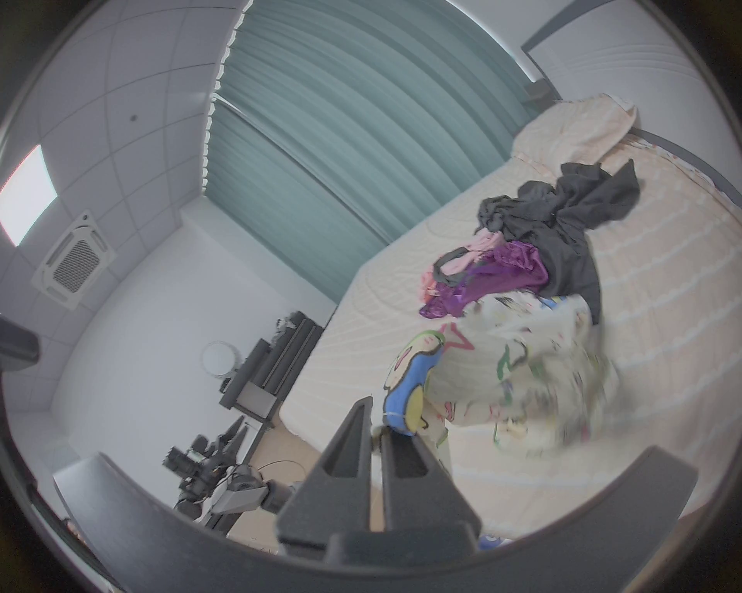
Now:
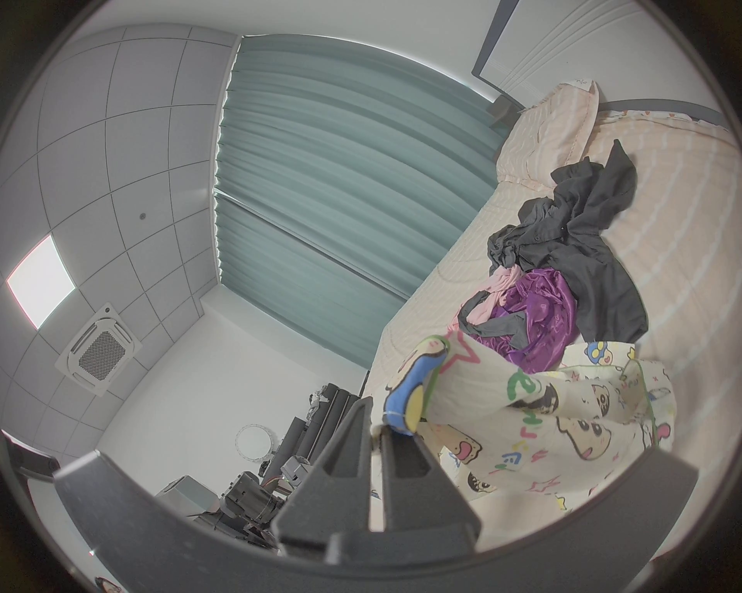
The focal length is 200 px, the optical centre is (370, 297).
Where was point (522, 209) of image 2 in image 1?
[523, 186]
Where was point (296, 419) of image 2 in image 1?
[261, 341]
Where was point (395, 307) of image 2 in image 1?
[377, 248]
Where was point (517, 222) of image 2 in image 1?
[514, 196]
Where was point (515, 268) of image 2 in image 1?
[498, 234]
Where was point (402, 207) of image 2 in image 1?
[408, 150]
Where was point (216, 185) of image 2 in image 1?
[216, 90]
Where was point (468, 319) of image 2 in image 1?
[442, 269]
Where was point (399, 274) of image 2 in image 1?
[388, 218]
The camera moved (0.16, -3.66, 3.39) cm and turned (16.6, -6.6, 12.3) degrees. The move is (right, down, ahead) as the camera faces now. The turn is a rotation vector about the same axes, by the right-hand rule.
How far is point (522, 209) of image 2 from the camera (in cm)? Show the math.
Match in image 1: (523, 186)
Lens distortion: too large to triangulate
Depth ~ 52.7 cm
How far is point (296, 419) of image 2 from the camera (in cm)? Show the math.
Match in image 1: (261, 341)
Lens distortion: too large to triangulate
Depth ~ 219.1 cm
